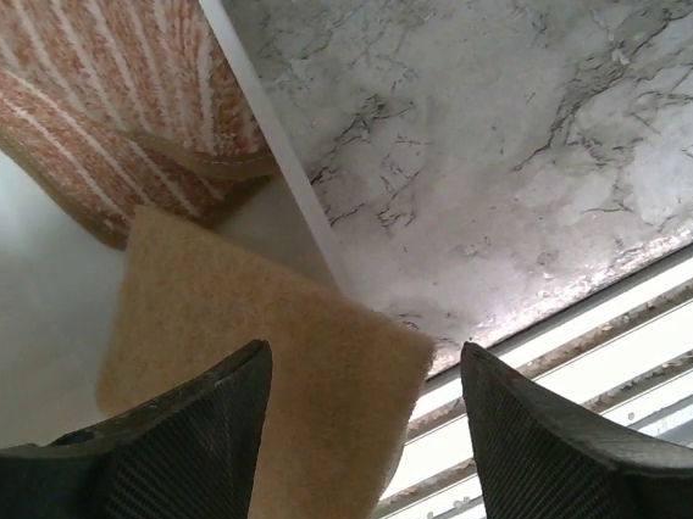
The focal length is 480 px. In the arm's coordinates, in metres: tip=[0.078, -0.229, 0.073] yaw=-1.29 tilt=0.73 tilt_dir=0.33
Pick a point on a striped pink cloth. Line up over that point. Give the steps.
Striped pink cloth: pixel (114, 98)
Spot straight below the gripper: (351, 343)
Error right in the picture: about -0.086 m
Error up in the picture: about 0.084 m
Picture right, in the arm's axes = (cos(yaw), sin(yaw)) = (cos(-1.29), sin(-1.29)) = (0.277, -0.961)
Picture up, in the arm's axes = (-sin(yaw), cos(yaw)) = (0.961, 0.277)
Move = error right * picture right + error up * picture up = -0.086 * (0.277, -0.961) + 0.084 * (0.961, 0.277) = (0.057, 0.106) m
Goal = tip + move = (0.078, -0.229) + (0.057, 0.106) = (0.135, -0.123) m
Distance to move = sqrt(0.057^2 + 0.106^2) = 0.120 m
Lined up already (within 0.02 m)? 0.120 >= 0.02, so no
